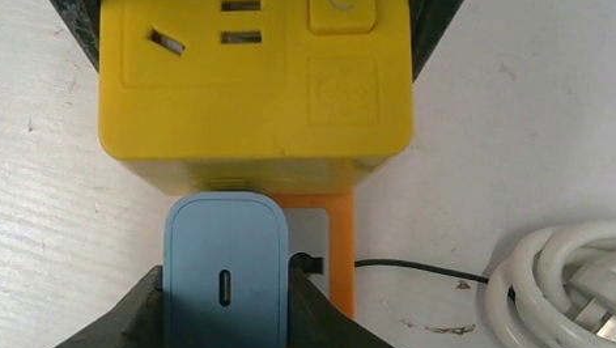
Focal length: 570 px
deeper object, the socket cube at x=251, y=25 vs the plug at x=226, y=285: plug
closer to viewer point x=369, y=238 vs point x=203, y=3: point x=203, y=3
point x=604, y=0 depth estimate (cm): 22
